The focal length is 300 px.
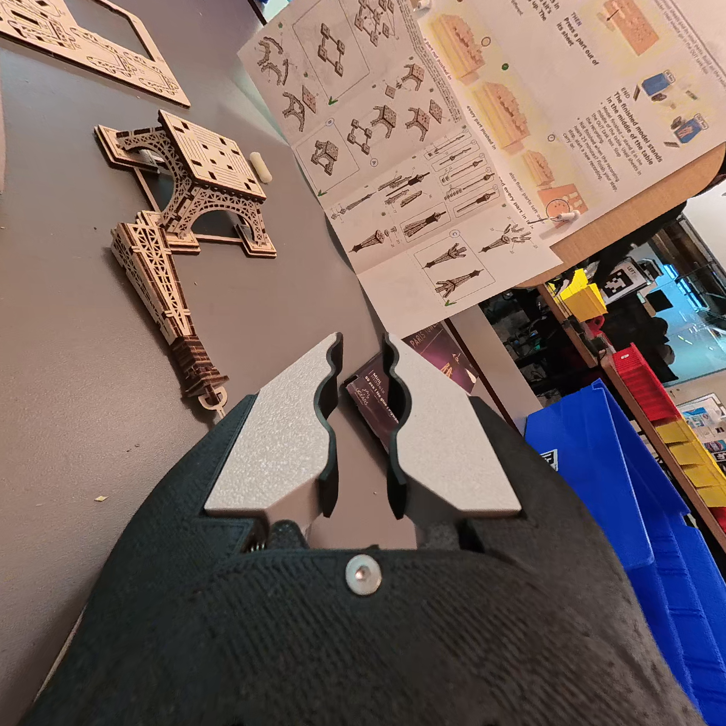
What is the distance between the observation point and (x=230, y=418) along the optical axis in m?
0.085

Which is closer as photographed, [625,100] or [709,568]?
[625,100]

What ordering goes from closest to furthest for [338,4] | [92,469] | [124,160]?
[92,469] < [124,160] < [338,4]

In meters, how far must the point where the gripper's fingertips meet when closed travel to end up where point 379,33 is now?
0.334

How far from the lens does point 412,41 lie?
0.296 metres

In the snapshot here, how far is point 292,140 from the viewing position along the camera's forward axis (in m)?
0.329

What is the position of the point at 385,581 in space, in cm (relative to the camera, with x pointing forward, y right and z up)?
(4.9, 0.4, -3.5)

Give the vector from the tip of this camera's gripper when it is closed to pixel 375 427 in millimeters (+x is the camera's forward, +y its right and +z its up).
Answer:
(51, 8, -58)

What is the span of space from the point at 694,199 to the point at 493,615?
7.613 meters

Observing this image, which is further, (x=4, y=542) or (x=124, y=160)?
(x=124, y=160)

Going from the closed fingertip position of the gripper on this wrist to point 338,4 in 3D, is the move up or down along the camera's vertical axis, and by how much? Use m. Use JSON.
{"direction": "up", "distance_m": 0.319}

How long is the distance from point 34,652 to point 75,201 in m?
0.182

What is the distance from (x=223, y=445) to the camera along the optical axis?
0.077m

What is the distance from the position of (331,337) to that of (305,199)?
0.788 feet

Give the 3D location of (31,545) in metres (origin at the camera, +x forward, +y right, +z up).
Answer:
(0.095, -0.103, -0.057)

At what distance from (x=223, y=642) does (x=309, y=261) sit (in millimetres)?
256

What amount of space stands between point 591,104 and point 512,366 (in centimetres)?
34.1

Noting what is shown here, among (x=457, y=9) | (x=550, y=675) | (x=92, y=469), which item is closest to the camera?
(x=550, y=675)

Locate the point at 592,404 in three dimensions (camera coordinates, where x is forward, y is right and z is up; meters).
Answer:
(0.356, 0.268, -0.049)

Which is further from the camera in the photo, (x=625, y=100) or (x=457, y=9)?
(x=457, y=9)

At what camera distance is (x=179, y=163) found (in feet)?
0.558

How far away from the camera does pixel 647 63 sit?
0.935 feet

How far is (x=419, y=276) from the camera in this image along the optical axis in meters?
0.288

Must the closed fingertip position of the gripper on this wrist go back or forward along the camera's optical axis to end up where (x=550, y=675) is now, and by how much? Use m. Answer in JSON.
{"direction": "back", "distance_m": 0.113}

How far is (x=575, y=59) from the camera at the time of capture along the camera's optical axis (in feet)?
0.968

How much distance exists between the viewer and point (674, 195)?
0.942ft

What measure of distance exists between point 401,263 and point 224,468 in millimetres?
266
